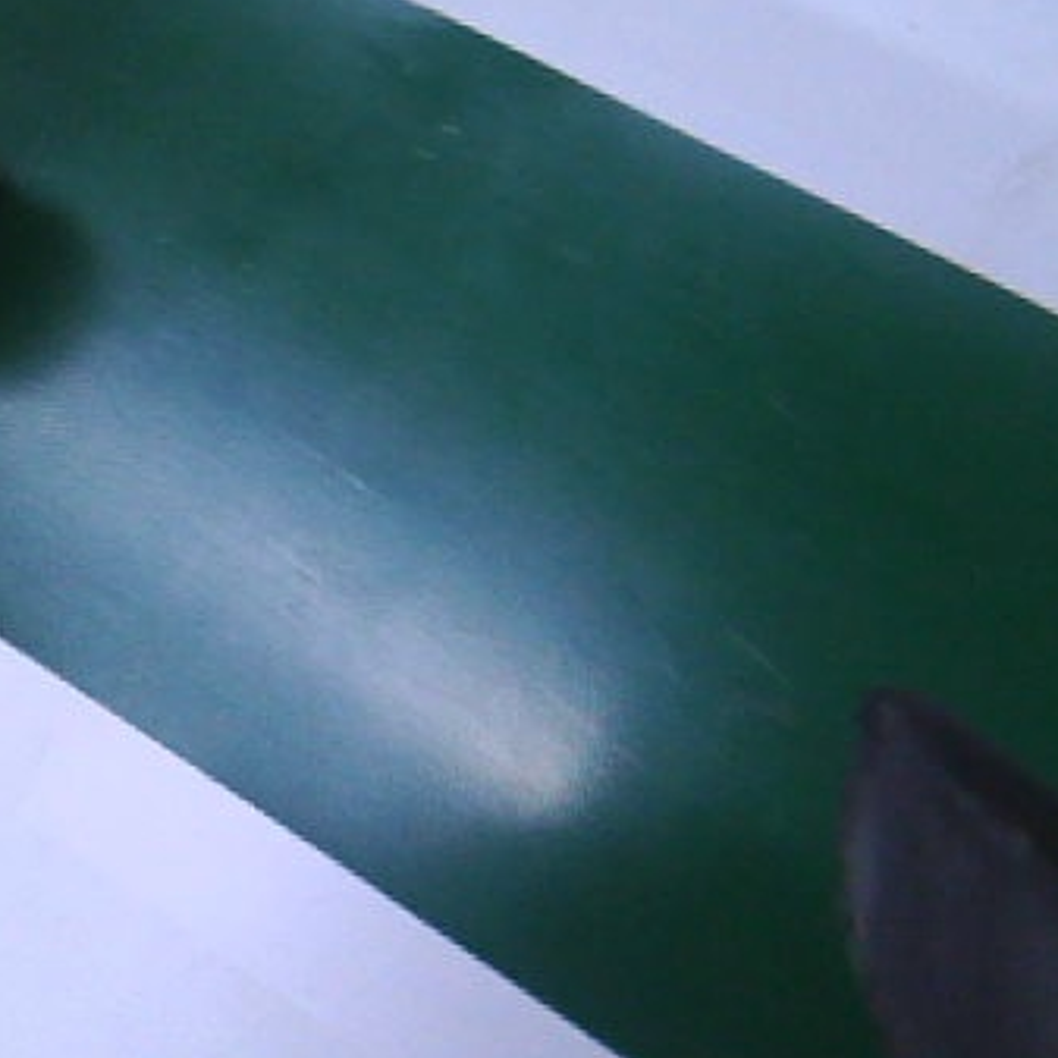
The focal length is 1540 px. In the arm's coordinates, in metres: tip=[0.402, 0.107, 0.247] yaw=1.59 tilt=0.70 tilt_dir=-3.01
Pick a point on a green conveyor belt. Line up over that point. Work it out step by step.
Green conveyor belt: at (459, 453)
Spot straight below the gripper: (509, 892)
Gap right in the picture ≈ -0.005 m
Gap up in the picture ≈ 0.076 m
Picture right, in the arm's axes = (cos(yaw), sin(yaw)) = (cos(1.59), sin(1.59)) = (-0.019, 1.000)
Picture up, in the arm's axes = (-sin(yaw), cos(yaw)) = (-1.000, -0.019)
Move = gap right × picture right + gap up × picture up = -0.005 × (-0.019, 1.000) + 0.076 × (-1.000, -0.019) = (-0.076, -0.006) m
New position = tip + move = (0.402, 0.107) + (-0.076, -0.006) = (0.326, 0.101) m
Distance to move = √((-0.076)² + (-0.006)²) = 0.076 m
Already lined up (within 0.02 m)? 0.076 ≥ 0.02, so no
